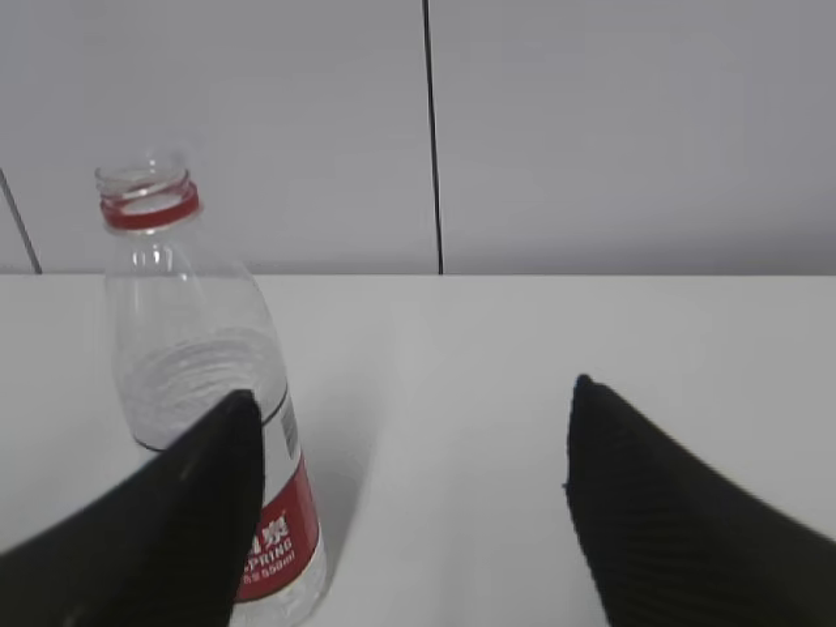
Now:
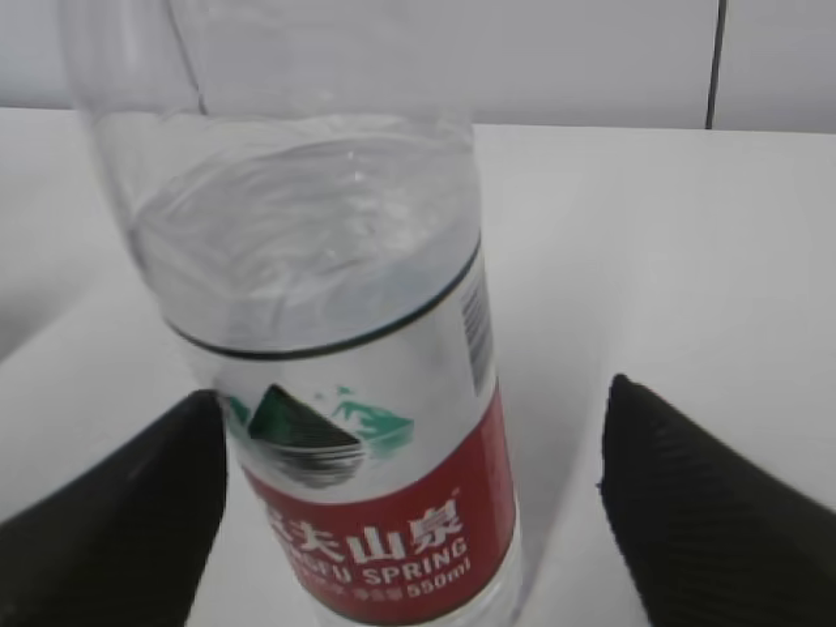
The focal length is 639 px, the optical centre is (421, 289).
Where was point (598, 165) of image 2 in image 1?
[367, 299]
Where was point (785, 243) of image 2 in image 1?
[478, 348]
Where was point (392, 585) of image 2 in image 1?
[254, 571]
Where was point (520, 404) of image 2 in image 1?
[322, 472]
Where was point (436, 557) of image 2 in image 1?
[276, 550]
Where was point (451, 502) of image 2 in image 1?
[281, 517]
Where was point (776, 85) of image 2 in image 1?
[473, 241]
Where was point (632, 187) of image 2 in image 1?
[389, 315]
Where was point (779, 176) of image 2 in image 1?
[477, 303]
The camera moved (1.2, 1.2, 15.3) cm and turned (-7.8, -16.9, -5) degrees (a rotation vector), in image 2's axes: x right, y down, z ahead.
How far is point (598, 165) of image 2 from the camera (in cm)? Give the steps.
Match in image 1: (367, 299)
Lens distortion: small
Without the rotation = (367, 299) rotated by (7.8, 16.9, 5) degrees = (561, 214)
Shift in y = 214 - 165 = 49 px
Pixels from centre = 214 - 289 = -75 px
Depth = (focal length × move down - pixels from centre × move ahead) / shift = (639 × 1.2 - (-75) × 15.3) / 49 = (766.8 - (-1147.5)) / 49 = 1914.3 / 49 = 39.1 cm
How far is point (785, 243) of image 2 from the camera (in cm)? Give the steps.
Match in image 1: (478, 348)
Lens distortion: small
Without the rotation = (478, 348) rotated by (7.8, 16.9, 5) degrees = (677, 275)
Shift in x = 677 - 785 = -108 px
Pixels from centre = 677 - 421 = 256 px
Depth = (focal length × move right - pixels from centre × move ahead) / shift = (639 × 1.2 - 256 × 15.3) / (-108) = (766.8 - 3916.8) / (-108) = -3150 / (-108) = 29.2 cm
